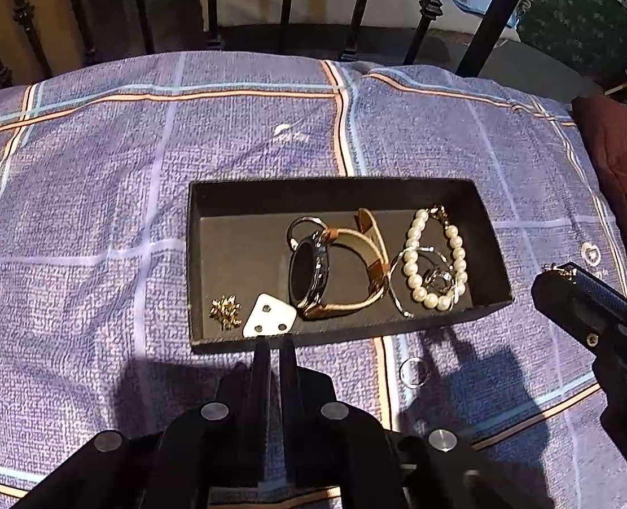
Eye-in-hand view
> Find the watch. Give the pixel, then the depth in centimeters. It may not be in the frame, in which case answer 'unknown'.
(311, 273), 19.0 cm
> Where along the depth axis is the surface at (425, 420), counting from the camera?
19.9 cm.
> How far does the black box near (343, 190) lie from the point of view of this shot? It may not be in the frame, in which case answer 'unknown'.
22.3 cm.
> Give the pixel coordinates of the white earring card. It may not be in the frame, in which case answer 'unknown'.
(270, 315)
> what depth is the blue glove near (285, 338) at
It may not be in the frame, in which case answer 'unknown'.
unknown
